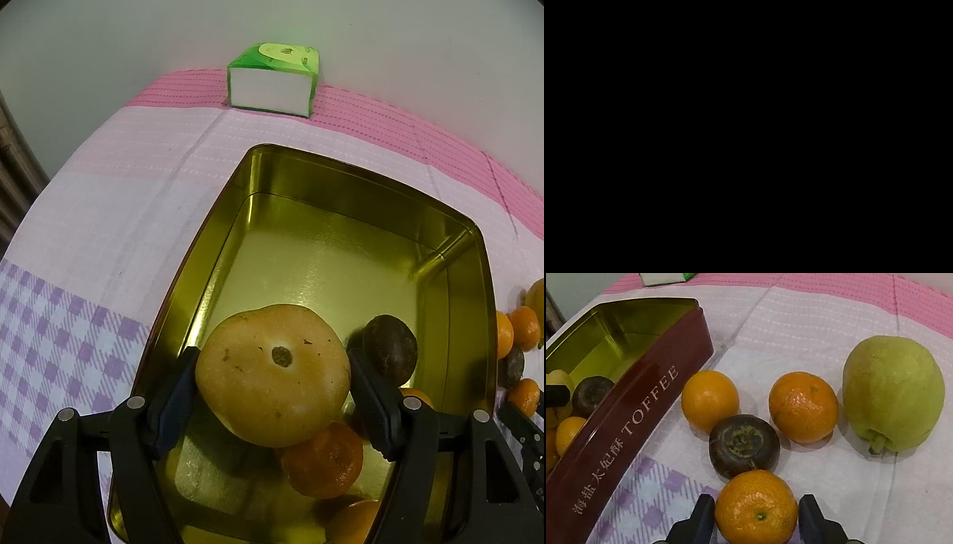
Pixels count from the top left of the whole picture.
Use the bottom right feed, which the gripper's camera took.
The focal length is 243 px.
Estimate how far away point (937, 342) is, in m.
0.185
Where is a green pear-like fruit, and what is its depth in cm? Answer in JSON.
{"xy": [893, 395], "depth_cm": 10.0}
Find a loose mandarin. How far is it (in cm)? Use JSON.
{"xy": [756, 510], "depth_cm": 9.7}
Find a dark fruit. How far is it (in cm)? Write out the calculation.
Location: (744, 446)
Edges: (708, 452), (778, 437)
Size in the image = √((778 - 708)² + (452 - 437)²) = 72 px
Physical size ≈ 3.8 cm
Distance from the camera = focal length × physical size / size in the image = 243 × 3.8 / 72 = 12.8 cm
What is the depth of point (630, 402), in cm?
13.4
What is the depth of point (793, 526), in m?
0.103
